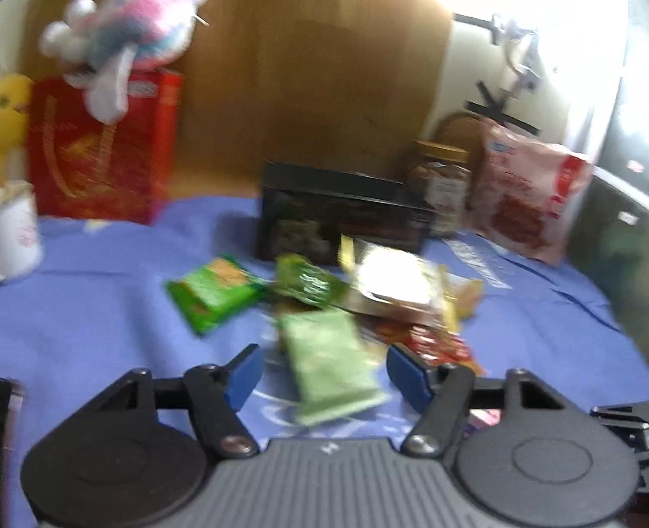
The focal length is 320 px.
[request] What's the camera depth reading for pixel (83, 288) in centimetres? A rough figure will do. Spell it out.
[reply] twenty-four centimetres
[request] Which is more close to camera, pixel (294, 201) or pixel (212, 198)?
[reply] pixel (294, 201)
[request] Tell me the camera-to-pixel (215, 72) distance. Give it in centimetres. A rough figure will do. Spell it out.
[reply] forty centimetres
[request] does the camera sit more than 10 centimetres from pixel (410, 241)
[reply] yes
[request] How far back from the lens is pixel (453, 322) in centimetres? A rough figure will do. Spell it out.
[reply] twenty-seven centimetres
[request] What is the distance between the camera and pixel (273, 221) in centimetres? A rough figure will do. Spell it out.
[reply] thirty centimetres
